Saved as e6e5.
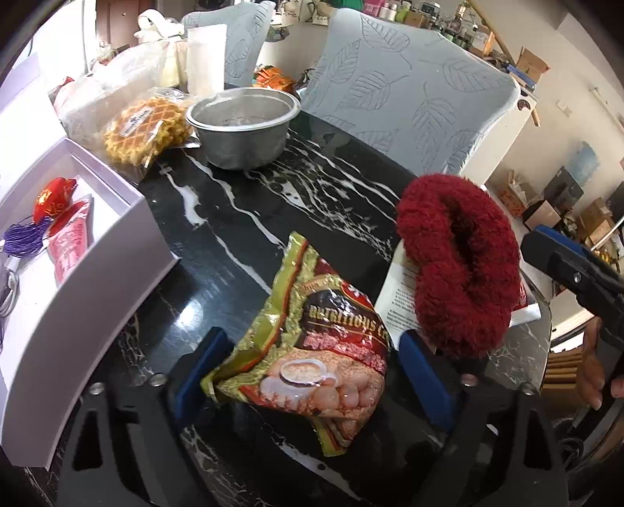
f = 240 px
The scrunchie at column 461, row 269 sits 10 cm from the camera.
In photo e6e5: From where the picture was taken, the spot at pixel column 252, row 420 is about 10 cm away.
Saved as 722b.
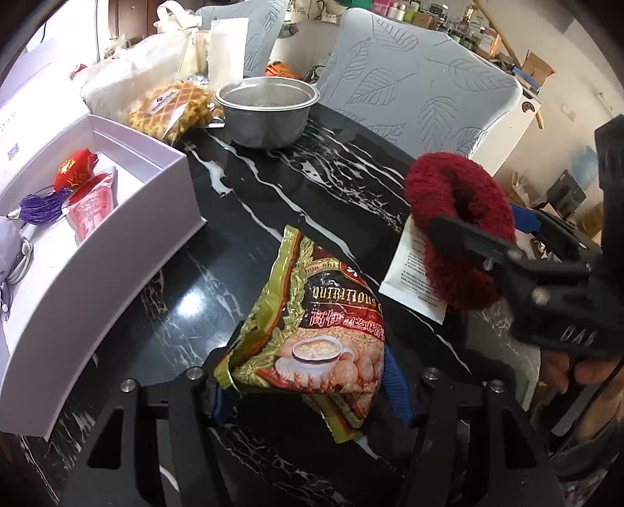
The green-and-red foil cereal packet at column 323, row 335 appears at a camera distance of 9 cm.
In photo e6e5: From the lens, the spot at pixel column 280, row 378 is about 8 cm away.
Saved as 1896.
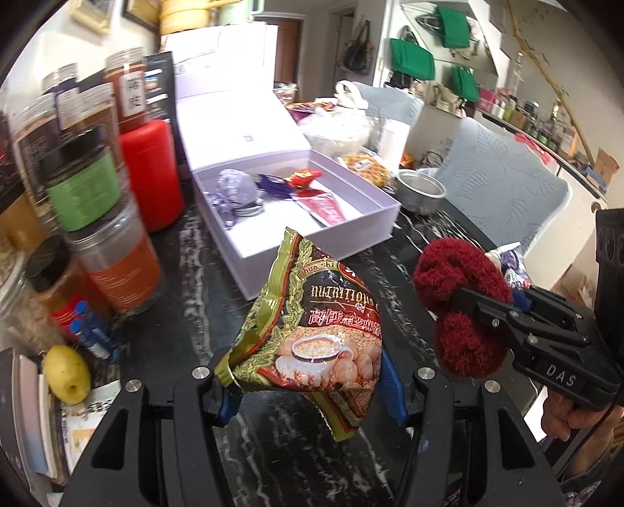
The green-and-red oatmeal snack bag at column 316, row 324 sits 10 cm from the camera.
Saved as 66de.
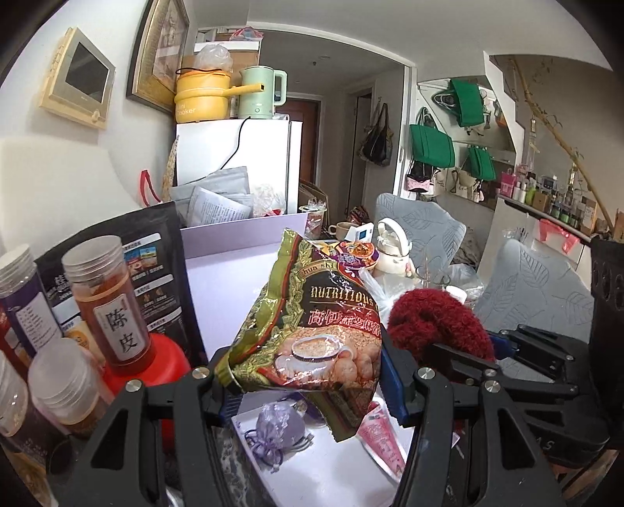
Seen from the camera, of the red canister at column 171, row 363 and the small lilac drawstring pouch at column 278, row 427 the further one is the small lilac drawstring pouch.
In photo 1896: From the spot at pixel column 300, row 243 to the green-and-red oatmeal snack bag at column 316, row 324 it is 5 cm.
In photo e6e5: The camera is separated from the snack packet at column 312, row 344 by 10 cm.
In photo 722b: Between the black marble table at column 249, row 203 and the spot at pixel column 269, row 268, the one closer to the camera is the spot at pixel column 269, row 268.
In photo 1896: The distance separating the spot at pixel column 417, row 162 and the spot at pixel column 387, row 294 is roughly 208 cm.
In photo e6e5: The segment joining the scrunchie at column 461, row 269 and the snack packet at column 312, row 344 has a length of 8 cm.
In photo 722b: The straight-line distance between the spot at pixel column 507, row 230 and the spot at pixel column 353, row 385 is 12 cm.
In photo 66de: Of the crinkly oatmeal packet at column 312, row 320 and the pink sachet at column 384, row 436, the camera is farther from the pink sachet.
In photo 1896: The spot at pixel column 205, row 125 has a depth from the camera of 35 cm.
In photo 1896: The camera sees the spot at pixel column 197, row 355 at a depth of 19 cm.
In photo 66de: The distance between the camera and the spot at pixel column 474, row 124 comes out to 159 cm.
